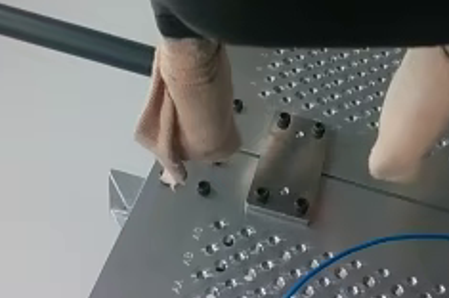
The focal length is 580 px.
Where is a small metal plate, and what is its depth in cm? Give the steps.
Pixel: (283, 193)
Edges: (259, 159), (320, 176)
Apparent span = √((320 - 259)² + (176 - 159)²) = 63 px
True span ≈ 4.9 cm
Depth = focal length · true span / apparent span = 580 · 4.9 / 63 = 45.1 cm
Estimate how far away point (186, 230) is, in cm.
40.6
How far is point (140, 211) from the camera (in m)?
0.410
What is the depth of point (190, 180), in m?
0.435
